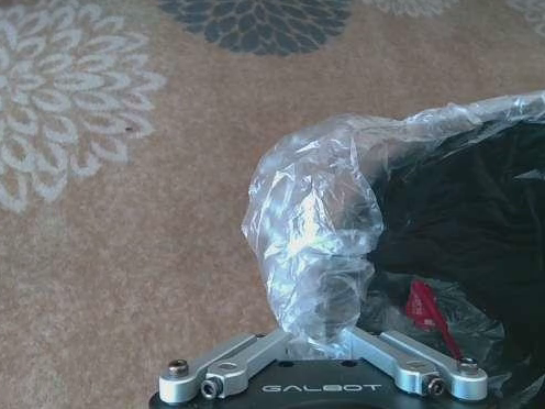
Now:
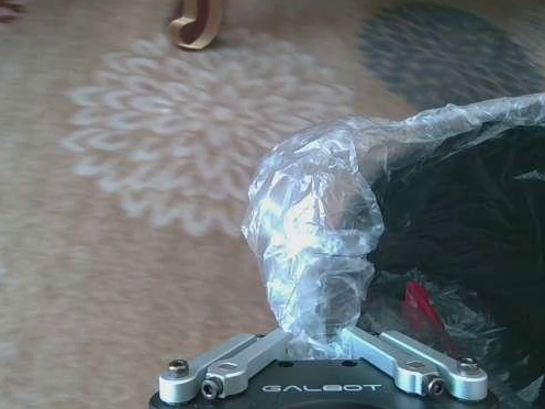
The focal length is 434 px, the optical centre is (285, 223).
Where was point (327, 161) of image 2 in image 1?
moved
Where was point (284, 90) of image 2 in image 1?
[67, 46]
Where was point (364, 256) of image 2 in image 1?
moved
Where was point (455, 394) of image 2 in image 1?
moved
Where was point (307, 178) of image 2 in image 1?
moved
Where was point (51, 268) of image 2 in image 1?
out of view
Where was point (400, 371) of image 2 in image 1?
moved
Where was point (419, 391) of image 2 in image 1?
moved
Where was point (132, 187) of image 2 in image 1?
out of view
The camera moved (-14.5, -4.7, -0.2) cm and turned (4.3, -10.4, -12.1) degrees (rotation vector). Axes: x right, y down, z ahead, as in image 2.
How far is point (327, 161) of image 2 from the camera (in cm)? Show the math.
Match in image 1: it moved, so can't triangulate
Estimated depth ≈ 16.0 cm
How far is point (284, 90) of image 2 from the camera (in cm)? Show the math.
Match in image 1: (67, 46)
Lens distortion: small
With the camera's turn undone = (67, 46) rotated by (-4.3, 10.4, 12.1) degrees = (196, 62)
Shift in x = 196 − 284 = -88 px
Pixels from centre = 196 − 285 = -89 px
Depth = (focal length × move right − pixels from centre × move ahead) / shift = (434 × (-14.5) − (-89) × (-0.2)) / (-88) = (-6293 − 17.8) / (-88) = -6310.8 / (-88) = 71.7 cm
